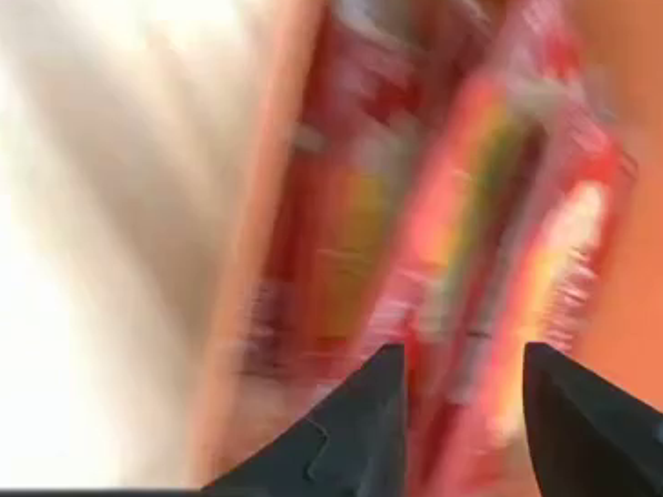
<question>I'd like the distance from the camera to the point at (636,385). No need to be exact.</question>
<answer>9 inches.</answer>
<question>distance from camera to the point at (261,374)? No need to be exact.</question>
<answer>9 inches.</answer>
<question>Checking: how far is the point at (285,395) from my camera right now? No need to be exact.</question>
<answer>9 inches.</answer>
